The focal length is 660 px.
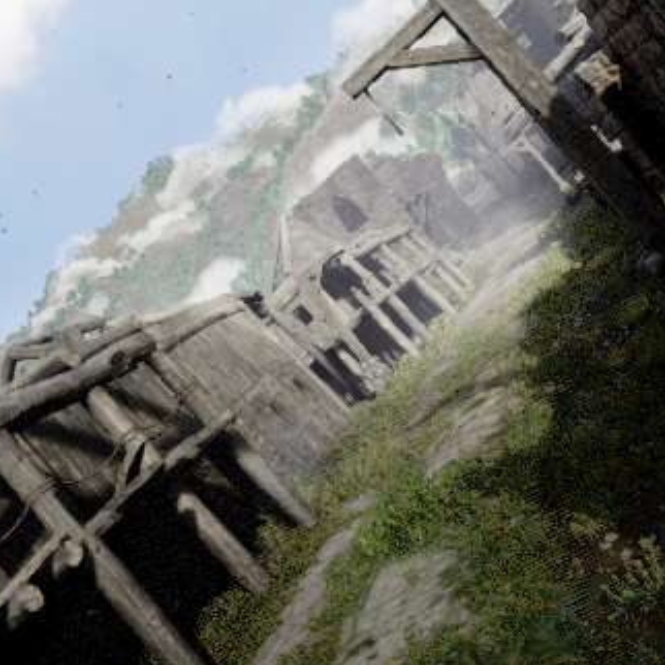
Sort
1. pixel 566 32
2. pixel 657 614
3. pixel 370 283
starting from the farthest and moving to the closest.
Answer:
pixel 370 283, pixel 566 32, pixel 657 614

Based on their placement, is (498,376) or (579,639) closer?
(579,639)

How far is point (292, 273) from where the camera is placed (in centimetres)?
2915

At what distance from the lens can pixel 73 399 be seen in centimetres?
1009

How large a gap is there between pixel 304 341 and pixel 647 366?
16.7m

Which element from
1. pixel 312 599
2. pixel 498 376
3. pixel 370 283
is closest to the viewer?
pixel 312 599

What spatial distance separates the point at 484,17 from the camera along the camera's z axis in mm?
7309

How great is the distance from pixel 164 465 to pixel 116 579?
6.66 ft

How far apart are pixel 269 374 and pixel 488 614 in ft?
49.8

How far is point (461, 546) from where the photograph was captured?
6768 millimetres

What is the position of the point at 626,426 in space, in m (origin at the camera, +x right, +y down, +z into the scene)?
(2.93, 0.99, 7.44)

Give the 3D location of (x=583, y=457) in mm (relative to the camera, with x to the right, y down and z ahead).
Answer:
(2379, 1251, 7014)

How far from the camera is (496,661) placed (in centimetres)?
487

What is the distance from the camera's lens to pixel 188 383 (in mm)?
12642

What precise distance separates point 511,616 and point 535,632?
7.8 inches

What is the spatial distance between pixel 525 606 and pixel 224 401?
12.9 meters

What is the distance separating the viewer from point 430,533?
7.14m

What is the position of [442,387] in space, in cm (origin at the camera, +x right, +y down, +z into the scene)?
(224, 122, 1487)

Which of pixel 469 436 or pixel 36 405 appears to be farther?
pixel 469 436

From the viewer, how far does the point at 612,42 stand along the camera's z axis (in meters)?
11.8

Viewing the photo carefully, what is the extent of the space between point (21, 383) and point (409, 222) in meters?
39.5

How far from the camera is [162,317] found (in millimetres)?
22815

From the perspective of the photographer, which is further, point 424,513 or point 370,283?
point 370,283
